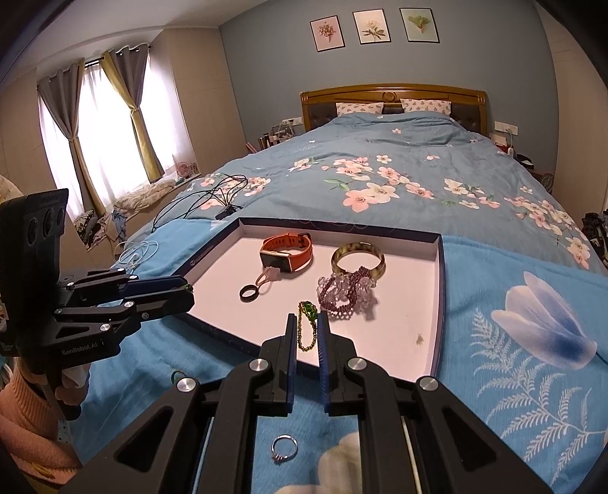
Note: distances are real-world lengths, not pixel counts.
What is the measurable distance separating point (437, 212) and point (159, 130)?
277.8 cm

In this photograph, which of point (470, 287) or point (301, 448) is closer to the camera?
point (301, 448)

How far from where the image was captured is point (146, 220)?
1.792 m

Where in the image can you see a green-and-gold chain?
(307, 327)

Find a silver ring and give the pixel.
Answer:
(284, 447)

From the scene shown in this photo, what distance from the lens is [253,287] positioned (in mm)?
262

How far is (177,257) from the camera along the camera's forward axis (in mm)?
345

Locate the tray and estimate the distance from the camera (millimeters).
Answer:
[441,304], 170 millimeters

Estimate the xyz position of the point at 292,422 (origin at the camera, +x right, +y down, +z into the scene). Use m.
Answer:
(-0.009, 0.115, 0.141)

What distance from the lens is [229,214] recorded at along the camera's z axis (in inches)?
27.36

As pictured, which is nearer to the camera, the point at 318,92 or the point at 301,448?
the point at 301,448

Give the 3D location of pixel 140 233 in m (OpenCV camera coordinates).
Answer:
(-0.727, -0.132, 0.842)

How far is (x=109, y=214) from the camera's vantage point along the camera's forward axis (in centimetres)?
155.0

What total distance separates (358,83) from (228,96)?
5.141ft

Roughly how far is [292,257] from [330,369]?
0.190 m

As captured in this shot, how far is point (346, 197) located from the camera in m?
0.530

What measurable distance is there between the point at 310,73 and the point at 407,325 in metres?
2.536

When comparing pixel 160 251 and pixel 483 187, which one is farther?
pixel 483 187

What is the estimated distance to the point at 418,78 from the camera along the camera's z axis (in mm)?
1385

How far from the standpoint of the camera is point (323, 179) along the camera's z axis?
0.607 metres
